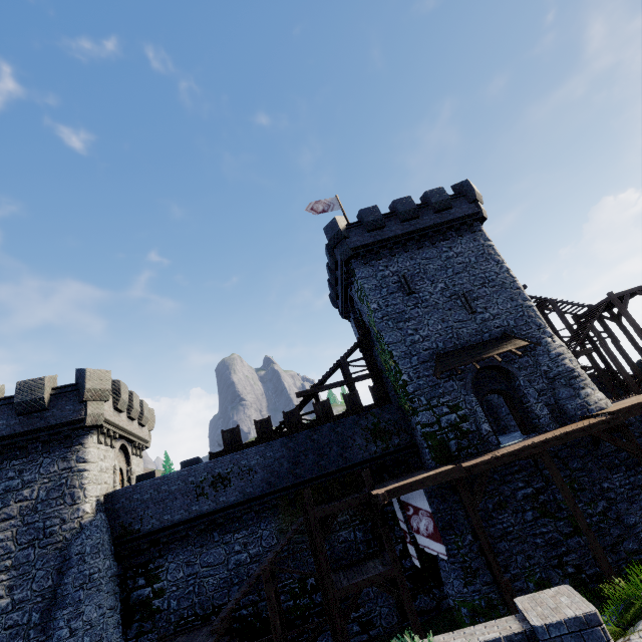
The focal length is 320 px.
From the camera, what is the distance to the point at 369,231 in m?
22.6

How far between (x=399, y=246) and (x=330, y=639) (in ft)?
74.2

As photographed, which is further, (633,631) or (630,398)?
(630,398)

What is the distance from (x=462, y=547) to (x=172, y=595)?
576 inches

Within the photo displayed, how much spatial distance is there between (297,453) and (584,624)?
1535cm

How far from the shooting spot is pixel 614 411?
1475cm

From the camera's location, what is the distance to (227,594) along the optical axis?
16453mm

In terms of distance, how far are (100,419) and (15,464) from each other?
13.4 feet

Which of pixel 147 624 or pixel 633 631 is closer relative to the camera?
pixel 633 631

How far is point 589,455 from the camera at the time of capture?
16219 millimetres

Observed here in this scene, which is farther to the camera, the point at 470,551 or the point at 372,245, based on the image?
the point at 372,245

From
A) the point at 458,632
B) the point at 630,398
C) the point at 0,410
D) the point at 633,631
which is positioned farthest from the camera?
the point at 630,398

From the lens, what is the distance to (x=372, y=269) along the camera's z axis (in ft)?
72.2

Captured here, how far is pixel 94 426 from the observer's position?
18.0 metres

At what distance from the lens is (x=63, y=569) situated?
14922 millimetres

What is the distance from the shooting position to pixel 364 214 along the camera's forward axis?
22719mm

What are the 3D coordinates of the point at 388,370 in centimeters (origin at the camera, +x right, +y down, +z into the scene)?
(440, 323, 2088)

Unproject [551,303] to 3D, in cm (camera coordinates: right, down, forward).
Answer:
(1793, -137, 2500)

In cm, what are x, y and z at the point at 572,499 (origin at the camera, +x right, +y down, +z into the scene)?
(1058, 750, 1352)

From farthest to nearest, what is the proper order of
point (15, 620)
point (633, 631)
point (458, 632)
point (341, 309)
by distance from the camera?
point (341, 309)
point (15, 620)
point (633, 631)
point (458, 632)

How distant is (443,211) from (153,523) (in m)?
26.5

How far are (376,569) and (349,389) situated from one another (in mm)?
10814

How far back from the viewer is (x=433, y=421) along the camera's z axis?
17.8m
